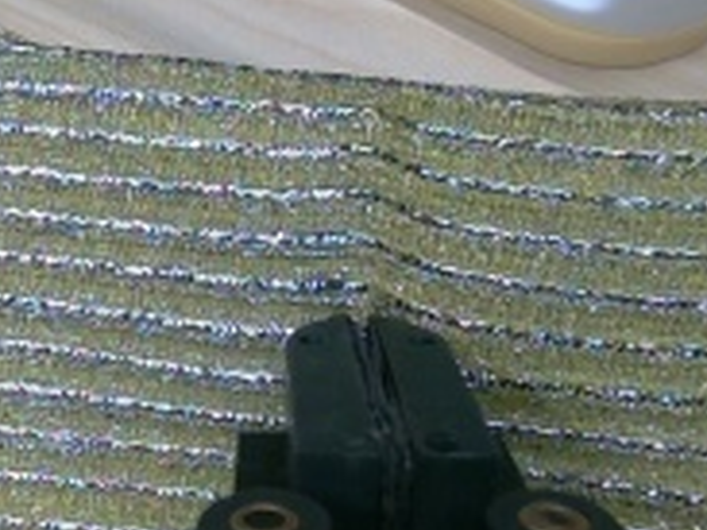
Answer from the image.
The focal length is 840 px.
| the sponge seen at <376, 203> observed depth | 12 cm |
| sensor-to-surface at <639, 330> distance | 11 cm |
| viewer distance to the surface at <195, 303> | 12 cm |
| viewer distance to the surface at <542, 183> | 12 cm |
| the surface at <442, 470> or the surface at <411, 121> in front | the surface at <442, 470> |
